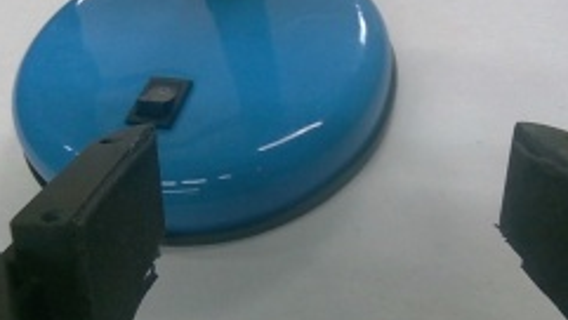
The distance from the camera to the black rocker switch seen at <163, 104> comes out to 16 centimeters.
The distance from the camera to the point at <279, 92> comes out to 17 centimeters.
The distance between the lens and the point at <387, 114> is 19 centimeters.
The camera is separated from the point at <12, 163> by 19 centimeters.
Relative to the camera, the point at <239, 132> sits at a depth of 16 centimeters.
